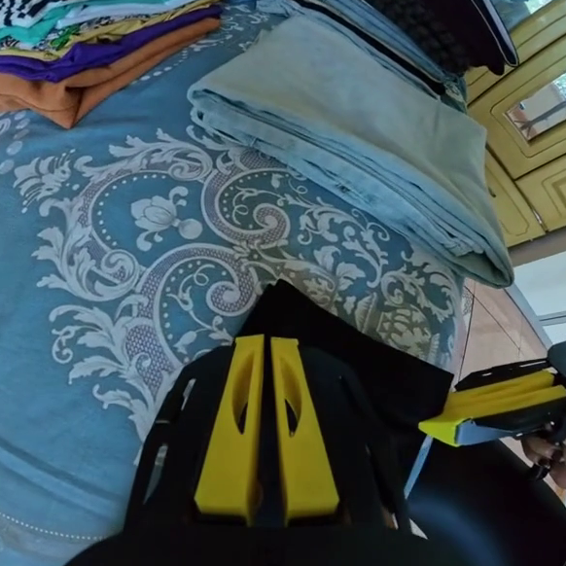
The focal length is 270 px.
In terms of distance from the camera, does point (64,292) exceed point (183,207)? no
Is the separation between point (484,300) and the camera under 44 inches? no
Estimate, in the real 3D scene, the distance from point (64,292) to point (140,231). Tell me briefly. About 5.7 inches apart.
Estimate the distance from the camera to point (46,212). Tell me briefly. It's about 13.5 inches away.
Who's closer to the camera, point (380,167) or point (140,231)? Tell me briefly. Point (140,231) is in front.
depth of point (161,383)
Tell me briefly. Somewhere near 13.3 inches.
Report the point-to-point distance between point (484,300) and point (380,167). Tell me briefly. Estimated: 103.5 inches.
